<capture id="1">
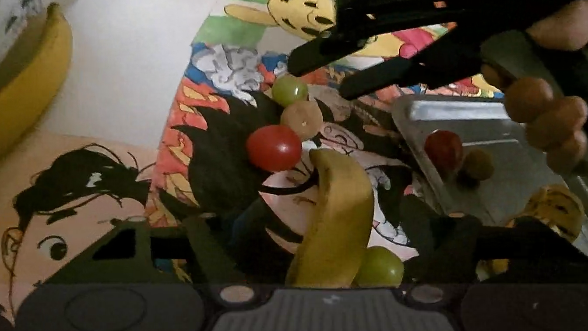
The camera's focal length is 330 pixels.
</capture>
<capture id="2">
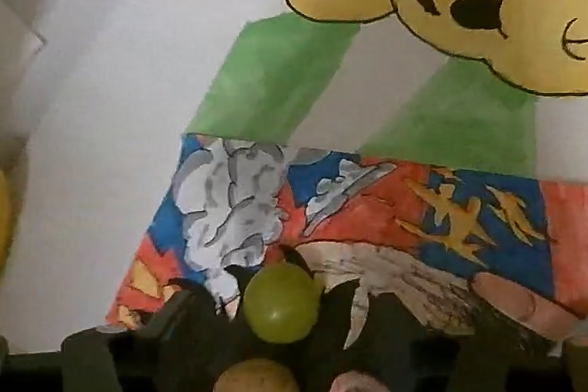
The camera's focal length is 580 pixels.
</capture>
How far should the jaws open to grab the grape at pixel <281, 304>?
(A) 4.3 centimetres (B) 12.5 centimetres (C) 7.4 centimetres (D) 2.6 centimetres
D
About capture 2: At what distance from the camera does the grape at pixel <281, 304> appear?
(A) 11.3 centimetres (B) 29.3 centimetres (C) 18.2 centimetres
C
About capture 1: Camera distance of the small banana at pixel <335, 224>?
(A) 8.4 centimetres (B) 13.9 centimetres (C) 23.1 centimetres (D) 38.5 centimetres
B
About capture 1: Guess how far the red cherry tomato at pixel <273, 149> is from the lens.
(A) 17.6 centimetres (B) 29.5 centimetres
A
